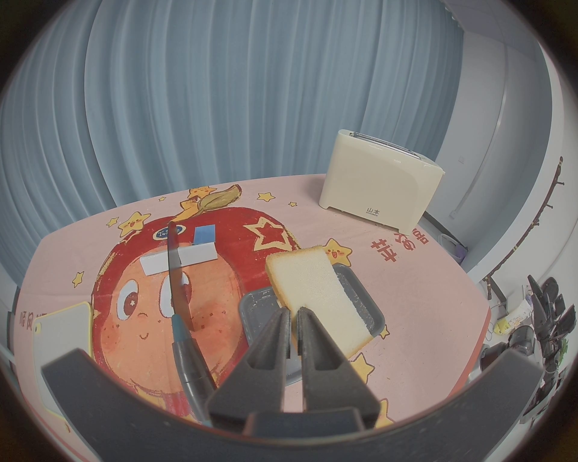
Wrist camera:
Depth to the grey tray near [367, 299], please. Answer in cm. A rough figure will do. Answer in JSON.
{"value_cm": 19}

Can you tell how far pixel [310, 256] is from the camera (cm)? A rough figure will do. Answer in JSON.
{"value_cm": 10}

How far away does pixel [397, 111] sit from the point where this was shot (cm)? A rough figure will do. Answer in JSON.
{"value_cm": 93}

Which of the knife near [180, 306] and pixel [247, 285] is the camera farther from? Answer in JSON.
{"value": "pixel [247, 285]"}

